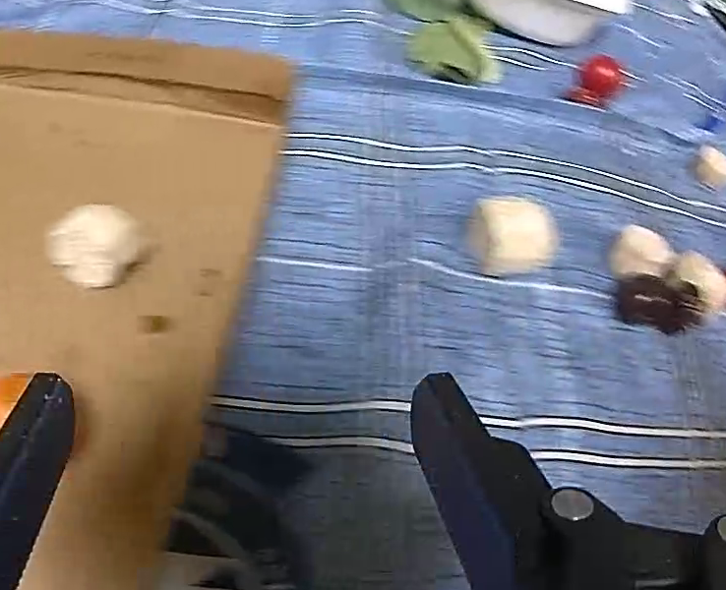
Say which is nearer to the lens: the surface at [706, 124] or the surface at [711, 308].

the surface at [711, 308]

How far into the scene is the surface at [146, 263], counting from the camera?

0.244 m

distance from camera to the surface at [4, 71]?

0.293 m

The surface at [21, 41]: less than 0.11 m from camera?

nope

Please report the distance between the lens and the surface at [370, 303].

0.254 m

